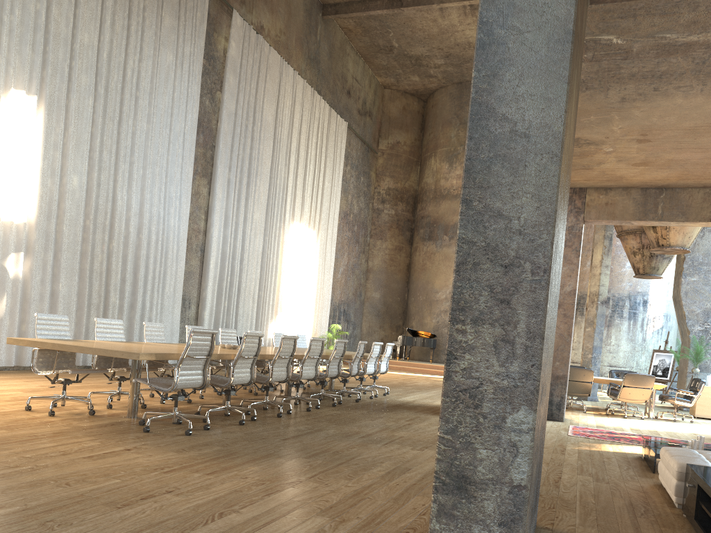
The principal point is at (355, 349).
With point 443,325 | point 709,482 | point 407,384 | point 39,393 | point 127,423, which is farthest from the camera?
point 443,325

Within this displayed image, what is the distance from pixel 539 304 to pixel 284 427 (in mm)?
4449

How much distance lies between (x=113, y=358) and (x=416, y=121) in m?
22.3

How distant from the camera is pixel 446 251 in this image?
80.0 feet

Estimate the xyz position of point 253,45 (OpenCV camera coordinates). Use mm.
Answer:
(-2624, -7779, 15631)

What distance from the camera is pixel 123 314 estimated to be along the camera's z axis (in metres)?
12.1

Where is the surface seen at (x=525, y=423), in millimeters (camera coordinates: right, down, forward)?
(779, 343, 2801)

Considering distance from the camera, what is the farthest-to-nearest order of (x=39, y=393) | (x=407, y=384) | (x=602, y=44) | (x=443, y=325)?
(x=443, y=325) > (x=407, y=384) > (x=39, y=393) > (x=602, y=44)

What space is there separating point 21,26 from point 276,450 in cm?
845

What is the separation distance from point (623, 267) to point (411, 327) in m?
8.44

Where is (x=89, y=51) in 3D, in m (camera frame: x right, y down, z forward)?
(-4.69, -5.26, 10.78)

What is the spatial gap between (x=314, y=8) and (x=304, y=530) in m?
19.5

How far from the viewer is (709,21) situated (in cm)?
487

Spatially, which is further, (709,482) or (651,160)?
(651,160)

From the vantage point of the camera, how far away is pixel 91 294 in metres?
11.3

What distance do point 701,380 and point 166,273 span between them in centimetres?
1118

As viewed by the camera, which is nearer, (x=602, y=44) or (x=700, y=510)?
(x=700, y=510)

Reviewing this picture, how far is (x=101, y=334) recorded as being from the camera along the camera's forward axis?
7.26m

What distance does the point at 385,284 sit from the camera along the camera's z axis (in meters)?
25.9

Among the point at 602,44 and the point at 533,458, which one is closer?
the point at 533,458

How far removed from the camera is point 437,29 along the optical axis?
66.9 feet

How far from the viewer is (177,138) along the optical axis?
13.2 meters

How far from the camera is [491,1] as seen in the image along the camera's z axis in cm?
288
